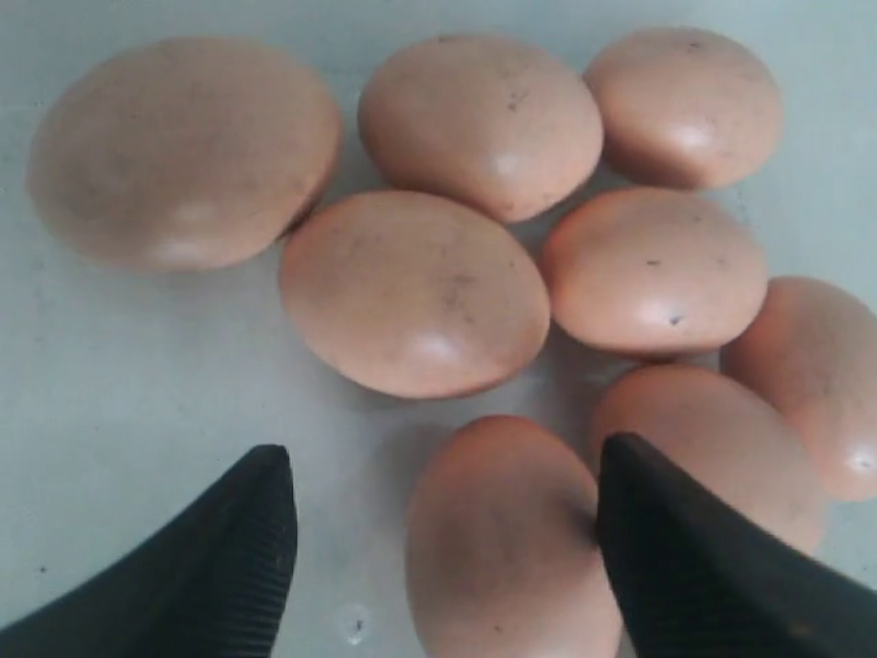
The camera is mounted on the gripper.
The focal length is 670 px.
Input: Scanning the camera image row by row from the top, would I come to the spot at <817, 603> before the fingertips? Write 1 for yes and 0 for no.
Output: 0.
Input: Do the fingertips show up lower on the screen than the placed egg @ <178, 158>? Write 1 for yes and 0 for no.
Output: 1.
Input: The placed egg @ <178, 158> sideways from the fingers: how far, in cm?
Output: Maybe 4.5 cm to the left.
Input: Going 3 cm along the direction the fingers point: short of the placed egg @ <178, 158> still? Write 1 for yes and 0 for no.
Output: 0
